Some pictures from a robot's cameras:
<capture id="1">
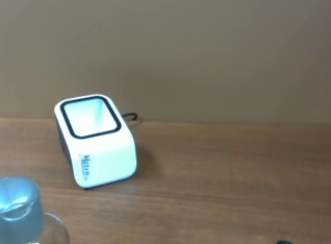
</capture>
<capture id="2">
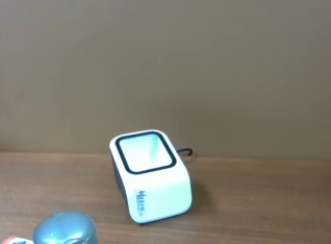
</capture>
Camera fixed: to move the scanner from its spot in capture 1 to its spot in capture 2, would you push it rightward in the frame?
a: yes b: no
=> a
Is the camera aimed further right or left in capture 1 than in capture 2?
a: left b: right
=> b
